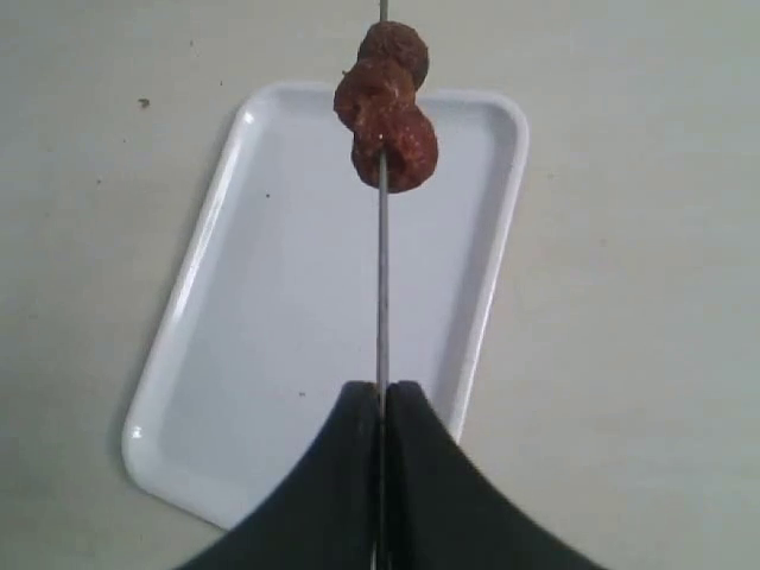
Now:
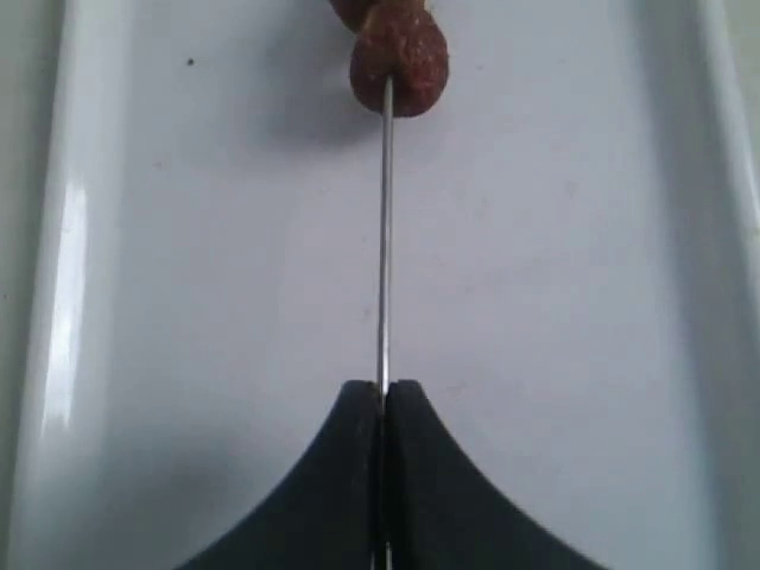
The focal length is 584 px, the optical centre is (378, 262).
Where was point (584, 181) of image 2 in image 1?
[419, 304]
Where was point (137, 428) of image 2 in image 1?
[200, 360]
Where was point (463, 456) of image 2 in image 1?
on the gripper
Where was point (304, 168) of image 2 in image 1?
[303, 259]
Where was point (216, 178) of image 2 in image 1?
[265, 254]
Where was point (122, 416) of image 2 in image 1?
[197, 353]
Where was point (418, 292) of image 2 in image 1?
[329, 336]
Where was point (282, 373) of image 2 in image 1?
[262, 355]
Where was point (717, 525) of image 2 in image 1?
hidden
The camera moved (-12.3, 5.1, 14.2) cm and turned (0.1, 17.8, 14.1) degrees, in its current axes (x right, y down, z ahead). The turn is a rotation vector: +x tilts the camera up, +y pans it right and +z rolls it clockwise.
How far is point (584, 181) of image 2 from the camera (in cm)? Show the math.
Same point in image 1: (419, 304)
Lens distortion: small
With the camera's turn undone = (419, 304) rotated by (-0.1, -17.8, -14.1) degrees = (246, 317)
Disparity in x = 246 - 584 = -338 px
Pixels from centre = 246 - 378 = -132 px
Depth = (focal length · move right - pixels from centre · move ahead) / disparity = (584 · (-12.3) - (-132) · 14.2) / (-338) = (-7183.2 - (-1874.4)) / (-338) = -5308.8 / (-338) = 15.7 cm
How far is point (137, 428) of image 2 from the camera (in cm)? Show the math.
Same point in image 1: (200, 360)
Lens distortion: small
With the camera's turn undone = (200, 360) rotated by (-0.1, -17.8, -14.1) degrees = (12, 448)
Disparity in x = 12 - 137 = -125 px
Pixels from centre = 12 - 378 = -366 px
Depth = (focal length · move right - pixels from centre · move ahead) / disparity = (584 · (-12.3) - (-366) · 14.2) / (-125) = (-7183.2 - (-5197.2)) / (-125) = -1986 / (-125) = 15.9 cm
